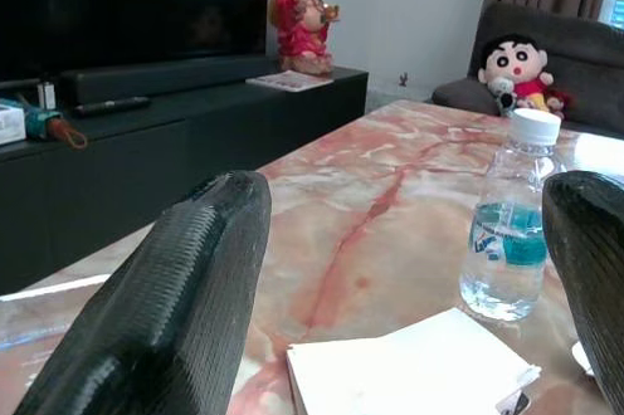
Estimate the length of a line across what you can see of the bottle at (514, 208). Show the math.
Physical size ≈ 13.5 cm
Edges: (493, 318), (534, 111)
Size in the image = √((534 − 493)² + (318 − 111)²) = 211 px
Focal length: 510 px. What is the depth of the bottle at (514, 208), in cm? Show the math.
Depth = focal length × physical size ÷ size in the image = 510 × 13.5 ÷ 211 = 32.6 cm
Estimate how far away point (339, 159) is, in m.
0.60
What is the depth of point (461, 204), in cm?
51.0
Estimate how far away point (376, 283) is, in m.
0.36
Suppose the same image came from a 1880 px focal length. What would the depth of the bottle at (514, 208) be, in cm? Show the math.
Depth = focal length × physical size ÷ size in the image = 1880 × 13.5 ÷ 211 = 120.3 cm
